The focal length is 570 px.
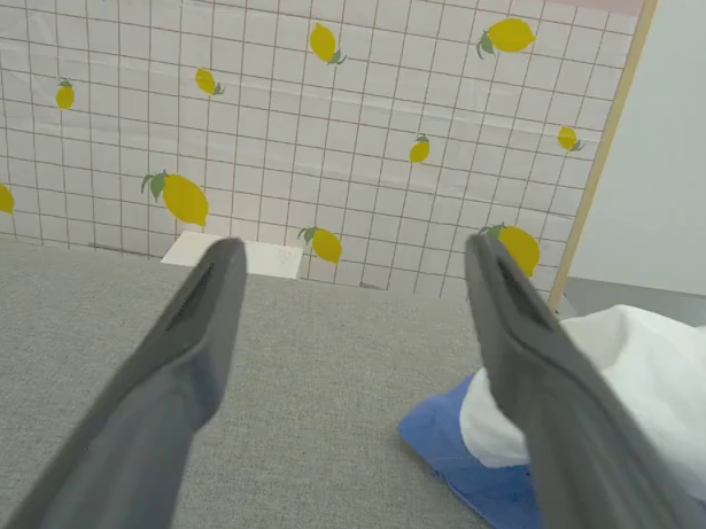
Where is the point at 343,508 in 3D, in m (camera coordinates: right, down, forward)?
(-0.005, 0.120, 0.288)

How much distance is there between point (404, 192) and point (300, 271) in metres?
0.23

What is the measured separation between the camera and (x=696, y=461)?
0.24m

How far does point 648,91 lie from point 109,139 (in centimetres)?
98.1

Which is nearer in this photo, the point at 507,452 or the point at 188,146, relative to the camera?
the point at 507,452

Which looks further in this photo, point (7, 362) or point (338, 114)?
point (338, 114)

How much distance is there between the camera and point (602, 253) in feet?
3.96

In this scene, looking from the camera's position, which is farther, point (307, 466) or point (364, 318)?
point (364, 318)

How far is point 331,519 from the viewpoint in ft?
0.93

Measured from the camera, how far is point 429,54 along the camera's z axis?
0.86 m

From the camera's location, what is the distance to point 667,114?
1.07m

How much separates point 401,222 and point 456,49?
0.988ft

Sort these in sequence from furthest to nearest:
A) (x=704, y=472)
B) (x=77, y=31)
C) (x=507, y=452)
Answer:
1. (x=77, y=31)
2. (x=507, y=452)
3. (x=704, y=472)

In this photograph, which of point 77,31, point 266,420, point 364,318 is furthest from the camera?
point 77,31

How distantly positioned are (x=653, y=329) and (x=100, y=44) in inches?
34.77

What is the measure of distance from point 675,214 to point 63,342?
1.17m

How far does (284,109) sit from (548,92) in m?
0.42

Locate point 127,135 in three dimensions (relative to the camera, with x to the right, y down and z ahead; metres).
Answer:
(-0.383, -0.219, 0.928)

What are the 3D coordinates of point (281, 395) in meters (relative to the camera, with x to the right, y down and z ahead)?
(-0.044, 0.079, 0.352)

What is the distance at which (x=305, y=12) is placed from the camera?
833 millimetres

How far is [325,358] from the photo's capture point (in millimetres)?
394

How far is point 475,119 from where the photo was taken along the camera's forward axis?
90.6cm

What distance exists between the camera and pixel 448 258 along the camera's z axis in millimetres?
1024
